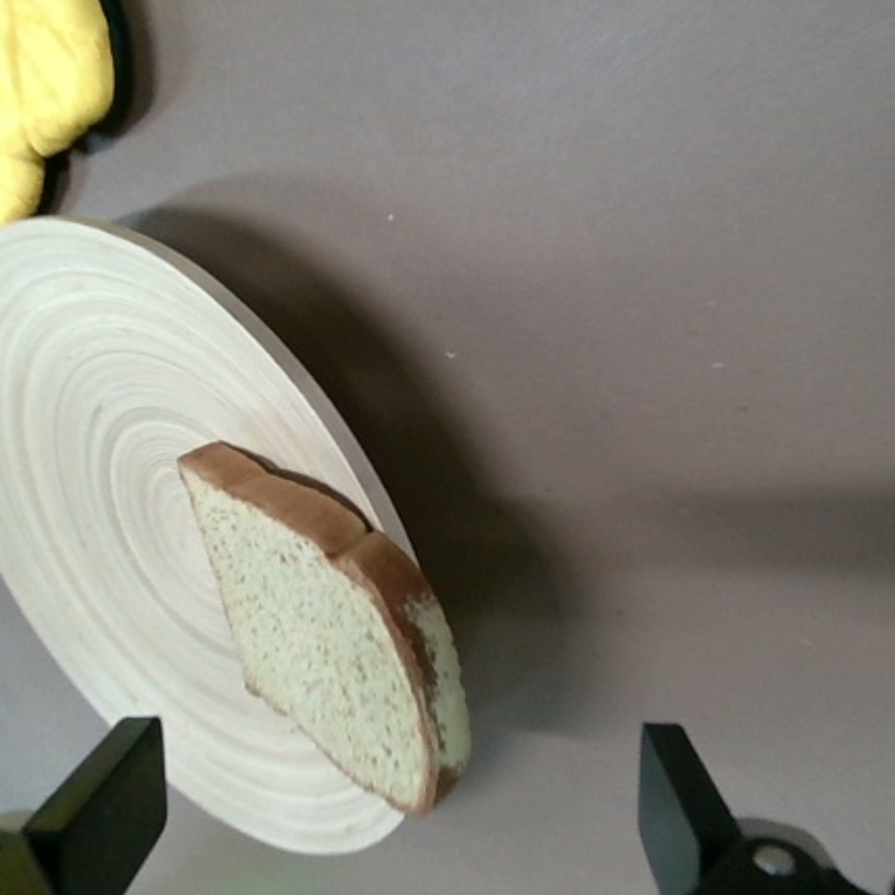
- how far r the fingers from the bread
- 10 centimetres
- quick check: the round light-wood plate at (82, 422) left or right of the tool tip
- left
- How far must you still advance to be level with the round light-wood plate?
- 21 centimetres
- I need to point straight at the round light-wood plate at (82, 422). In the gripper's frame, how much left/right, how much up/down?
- 16 centimetres to the left, then 5 centimetres up
